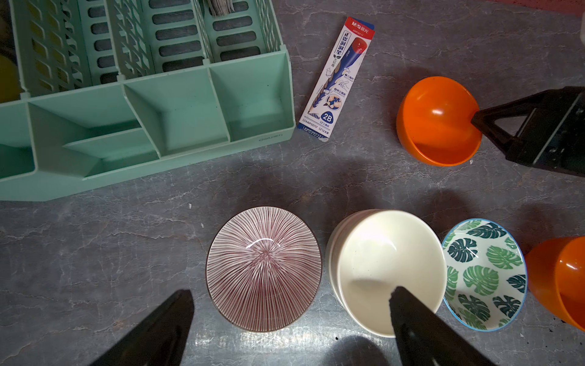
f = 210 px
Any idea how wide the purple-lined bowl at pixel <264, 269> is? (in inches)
4.5 in
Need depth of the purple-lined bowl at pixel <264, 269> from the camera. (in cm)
24.4 cm
